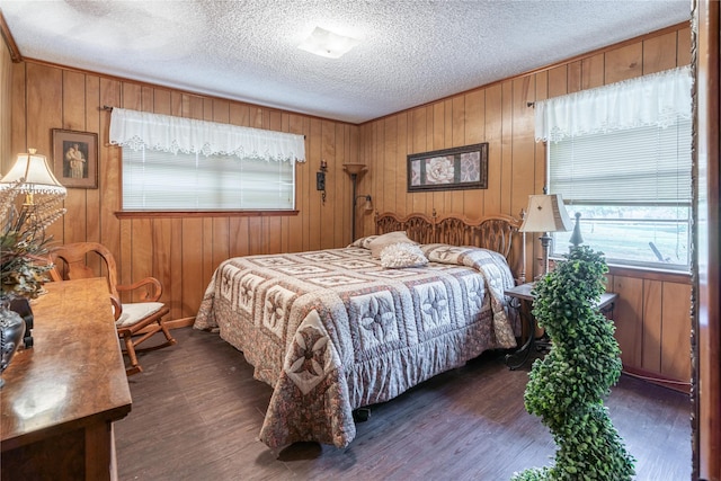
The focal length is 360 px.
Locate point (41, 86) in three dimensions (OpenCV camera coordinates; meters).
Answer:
(-2.71, -1.31, 3.03)

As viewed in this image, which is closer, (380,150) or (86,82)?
(86,82)

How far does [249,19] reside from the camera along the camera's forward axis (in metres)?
2.34

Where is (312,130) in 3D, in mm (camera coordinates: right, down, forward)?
(-625, -1441, 4664)

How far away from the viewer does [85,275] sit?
10.0 ft

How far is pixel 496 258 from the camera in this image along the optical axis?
3.15 meters

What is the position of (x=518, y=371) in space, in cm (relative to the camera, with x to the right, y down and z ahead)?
(121, 100, 273)

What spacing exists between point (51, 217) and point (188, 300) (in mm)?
3009

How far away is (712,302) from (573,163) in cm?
294

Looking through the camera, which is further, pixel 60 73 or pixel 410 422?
pixel 60 73

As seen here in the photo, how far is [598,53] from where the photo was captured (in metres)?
2.78

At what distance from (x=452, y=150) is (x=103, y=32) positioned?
3.17m

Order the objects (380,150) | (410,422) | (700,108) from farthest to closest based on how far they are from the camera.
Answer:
(380,150) → (410,422) → (700,108)

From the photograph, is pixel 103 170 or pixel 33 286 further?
pixel 103 170

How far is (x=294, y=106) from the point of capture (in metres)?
4.25

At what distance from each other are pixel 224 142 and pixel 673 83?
3.90m

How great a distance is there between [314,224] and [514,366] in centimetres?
293

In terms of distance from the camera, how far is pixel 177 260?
3.73 m

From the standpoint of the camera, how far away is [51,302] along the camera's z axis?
67.1 inches

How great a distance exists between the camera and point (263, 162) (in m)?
4.28

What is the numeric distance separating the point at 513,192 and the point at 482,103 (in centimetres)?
97

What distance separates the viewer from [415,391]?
244 cm

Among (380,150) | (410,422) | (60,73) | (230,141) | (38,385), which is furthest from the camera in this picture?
(380,150)
